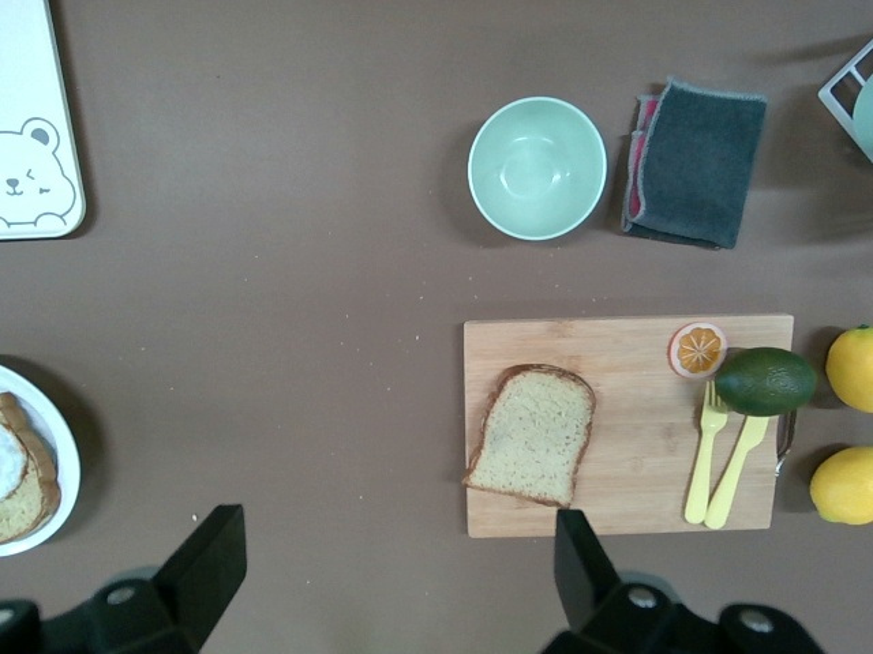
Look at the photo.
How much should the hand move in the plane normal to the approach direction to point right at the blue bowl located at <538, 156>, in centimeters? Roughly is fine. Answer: right 11 centimeters and up 18 centimeters
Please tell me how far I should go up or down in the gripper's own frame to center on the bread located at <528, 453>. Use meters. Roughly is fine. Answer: down 0.11 meters
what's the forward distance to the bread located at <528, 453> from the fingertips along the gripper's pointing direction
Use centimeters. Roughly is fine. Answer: approximately 36 centimeters
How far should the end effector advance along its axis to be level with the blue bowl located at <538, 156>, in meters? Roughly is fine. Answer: approximately 0.35 meters
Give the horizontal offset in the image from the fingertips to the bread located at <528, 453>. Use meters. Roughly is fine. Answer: right 0.10 meters
